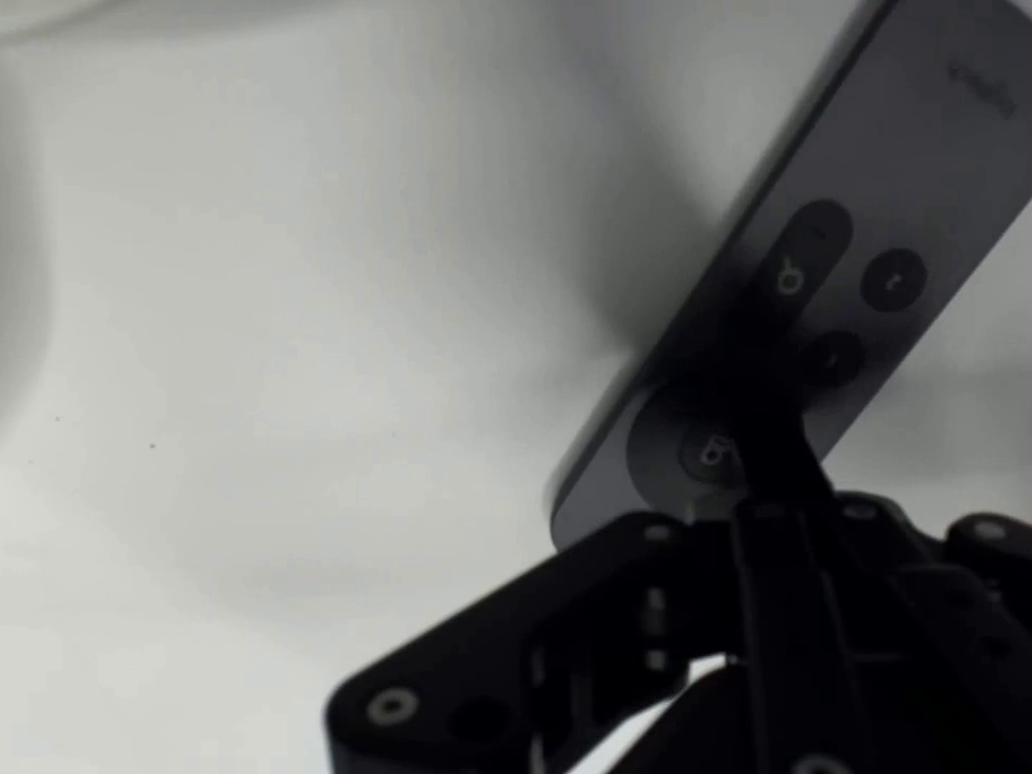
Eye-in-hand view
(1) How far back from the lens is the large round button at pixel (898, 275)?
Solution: 16.2 centimetres
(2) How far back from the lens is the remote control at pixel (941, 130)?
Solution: 15.0 centimetres
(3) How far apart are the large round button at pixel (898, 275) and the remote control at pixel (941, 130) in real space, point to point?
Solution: 2.9 centimetres
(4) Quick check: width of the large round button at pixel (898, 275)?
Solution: 1.4 centimetres
